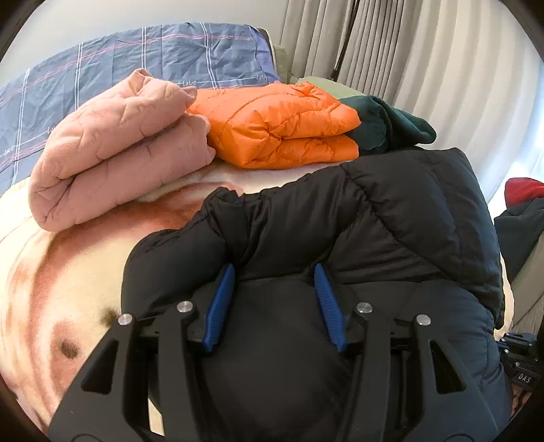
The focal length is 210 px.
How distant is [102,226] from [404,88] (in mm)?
1235

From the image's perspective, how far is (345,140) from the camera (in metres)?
0.298

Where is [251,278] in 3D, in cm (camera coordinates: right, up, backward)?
(-1.3, -3.5, -11.7)

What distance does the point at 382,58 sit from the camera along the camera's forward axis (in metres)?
0.747

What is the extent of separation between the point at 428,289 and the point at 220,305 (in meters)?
0.119

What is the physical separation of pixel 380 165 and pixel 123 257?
0.684 ft

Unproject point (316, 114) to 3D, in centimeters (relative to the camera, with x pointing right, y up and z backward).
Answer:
(5.6, 13.3, -24.2)

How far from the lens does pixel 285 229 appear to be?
11.4 centimetres

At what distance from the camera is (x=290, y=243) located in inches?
4.50

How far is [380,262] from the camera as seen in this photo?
11.1 centimetres

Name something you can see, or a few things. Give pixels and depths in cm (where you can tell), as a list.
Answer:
- chair [531,289]
- black puffer jacket [391,218]: 11.5 cm
- blue plaid pillow [119,65]
- folded orange puffer [286,126]: 21.8 cm
- dark green garment [391,126]: 32.4 cm
- folded pink quilted garment [116,150]: 15.0 cm

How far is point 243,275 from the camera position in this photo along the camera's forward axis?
116 millimetres

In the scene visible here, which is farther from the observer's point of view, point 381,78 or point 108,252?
point 381,78

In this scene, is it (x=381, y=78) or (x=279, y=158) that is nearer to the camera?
(x=279, y=158)

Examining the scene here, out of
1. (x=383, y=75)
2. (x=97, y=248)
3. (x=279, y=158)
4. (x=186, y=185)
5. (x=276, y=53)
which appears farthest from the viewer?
(x=276, y=53)

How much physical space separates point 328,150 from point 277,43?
143.9 centimetres

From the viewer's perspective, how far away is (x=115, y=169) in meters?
0.153

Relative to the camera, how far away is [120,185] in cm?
15.9
